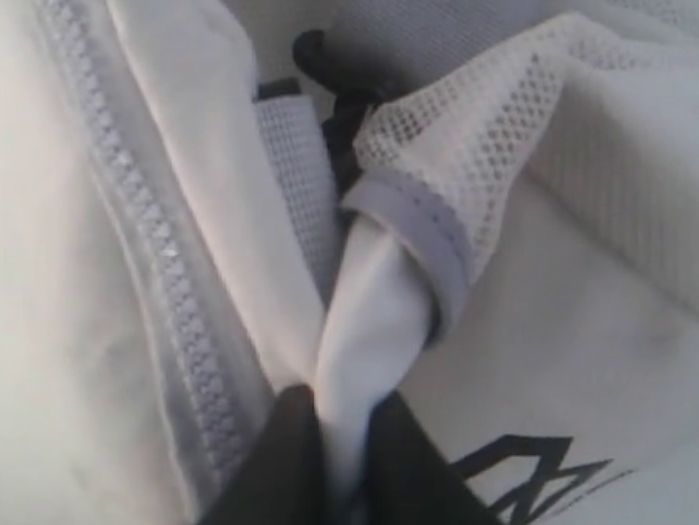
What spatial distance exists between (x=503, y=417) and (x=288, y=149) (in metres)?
0.115

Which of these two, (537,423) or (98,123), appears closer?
(98,123)

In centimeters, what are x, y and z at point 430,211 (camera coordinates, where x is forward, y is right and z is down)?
(11.3, 1.2, -0.8)

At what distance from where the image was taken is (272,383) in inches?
4.57

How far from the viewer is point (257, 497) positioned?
0.085 metres

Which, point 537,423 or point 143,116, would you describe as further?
point 537,423

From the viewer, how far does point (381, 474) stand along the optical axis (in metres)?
0.092

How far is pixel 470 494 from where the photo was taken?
0.086 metres

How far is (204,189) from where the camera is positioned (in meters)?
0.114

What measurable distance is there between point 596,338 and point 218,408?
0.388 ft

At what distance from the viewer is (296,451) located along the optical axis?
0.311ft

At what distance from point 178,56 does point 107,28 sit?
0.041ft

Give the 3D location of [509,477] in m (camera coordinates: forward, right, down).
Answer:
(0.209, 0.043, 0.058)

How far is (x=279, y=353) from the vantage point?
0.114 m

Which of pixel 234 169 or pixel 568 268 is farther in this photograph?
pixel 568 268

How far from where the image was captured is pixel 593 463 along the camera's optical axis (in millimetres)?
210

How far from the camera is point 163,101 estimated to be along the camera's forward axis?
0.375 ft

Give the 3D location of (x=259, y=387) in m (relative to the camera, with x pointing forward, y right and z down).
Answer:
(0.116, -0.014, 0.019)

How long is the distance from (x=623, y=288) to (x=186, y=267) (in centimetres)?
12.2

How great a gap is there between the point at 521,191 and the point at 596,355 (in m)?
0.048
